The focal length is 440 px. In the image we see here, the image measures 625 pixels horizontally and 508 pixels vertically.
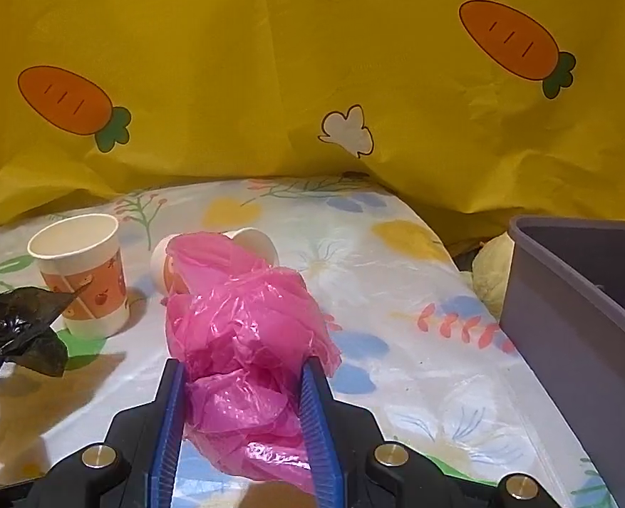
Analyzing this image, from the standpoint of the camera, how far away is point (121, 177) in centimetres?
52.3

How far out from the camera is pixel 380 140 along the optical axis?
458 millimetres

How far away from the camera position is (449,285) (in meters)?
0.34

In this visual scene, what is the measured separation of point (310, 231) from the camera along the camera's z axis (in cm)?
40.6

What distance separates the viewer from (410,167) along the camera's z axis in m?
0.49

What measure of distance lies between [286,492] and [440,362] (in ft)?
0.43

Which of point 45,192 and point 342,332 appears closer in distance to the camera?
point 342,332

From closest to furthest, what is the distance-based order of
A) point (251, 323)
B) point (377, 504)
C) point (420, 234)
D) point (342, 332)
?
point (377, 504) → point (251, 323) → point (342, 332) → point (420, 234)

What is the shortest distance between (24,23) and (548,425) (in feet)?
2.12

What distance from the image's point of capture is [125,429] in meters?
0.08

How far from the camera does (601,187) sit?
19.66 inches

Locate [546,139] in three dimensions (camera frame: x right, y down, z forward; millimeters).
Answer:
(312, -148, 505)

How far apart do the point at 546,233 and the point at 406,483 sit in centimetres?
29.3

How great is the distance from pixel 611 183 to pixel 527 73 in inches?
7.25

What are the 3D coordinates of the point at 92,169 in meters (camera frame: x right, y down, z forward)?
(-0.286, -0.114, 0.520)

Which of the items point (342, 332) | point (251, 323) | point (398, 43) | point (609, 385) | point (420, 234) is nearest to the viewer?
point (251, 323)

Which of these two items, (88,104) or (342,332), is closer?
(342,332)

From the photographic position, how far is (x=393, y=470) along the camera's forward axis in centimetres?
7.3

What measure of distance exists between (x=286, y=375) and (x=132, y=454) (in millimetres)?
46

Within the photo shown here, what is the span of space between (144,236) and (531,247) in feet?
1.19

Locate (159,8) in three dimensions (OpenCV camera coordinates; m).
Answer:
(-0.149, -0.259, 0.387)

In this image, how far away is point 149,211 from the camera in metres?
0.47

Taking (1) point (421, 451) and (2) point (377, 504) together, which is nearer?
(2) point (377, 504)
